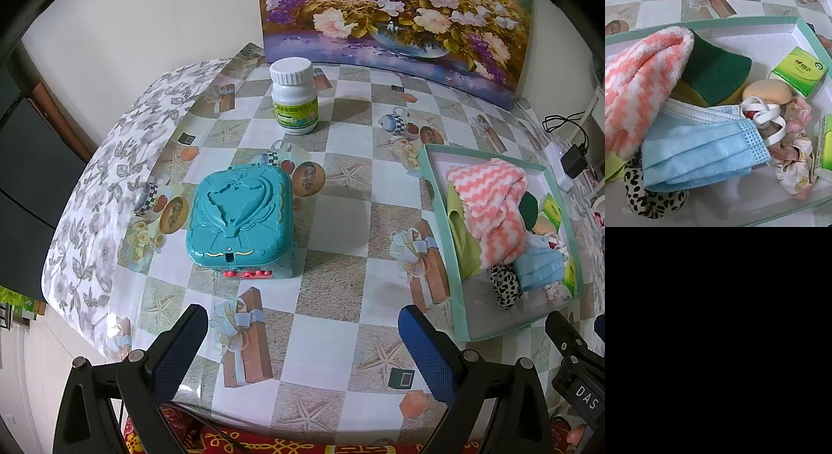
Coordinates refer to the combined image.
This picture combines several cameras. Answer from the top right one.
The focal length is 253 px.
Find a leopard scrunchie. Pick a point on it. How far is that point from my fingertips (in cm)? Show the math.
Where the fingertips would meet: pixel (714, 220), depth: about 12.9 cm
Leopard scrunchie: pixel (653, 197), depth: about 17.7 cm
Forward = object depth - fingertip depth = 17.7 - 12.9 = 4.8 cm
Right of the fingertips: about -4.4 cm
Down from the fingertips: about -0.3 cm
Total distance = sqrt(forward^2 + right^2 + down^2) = sqrt(4.8^2 + (-4.4)^2 + (-0.3)^2) = 6.5 cm
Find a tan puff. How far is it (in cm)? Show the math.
Pixel: (768, 92)
Opposite edges: (745, 88), (793, 94)
Span in the image = sqrt((793 - 745)^2 + (94 - 88)^2) = 48 px
True span: about 4.6 cm
Distance from the camera = focal length * true span / span in the image = 253 * 4.6 / 48 = 24.2 cm
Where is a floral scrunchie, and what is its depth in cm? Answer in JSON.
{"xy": [795, 157], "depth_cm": 21.7}
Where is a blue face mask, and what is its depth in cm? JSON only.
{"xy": [705, 153], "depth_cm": 16.6}
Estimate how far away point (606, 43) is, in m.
0.25
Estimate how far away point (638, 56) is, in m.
0.19
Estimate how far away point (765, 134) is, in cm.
18.6
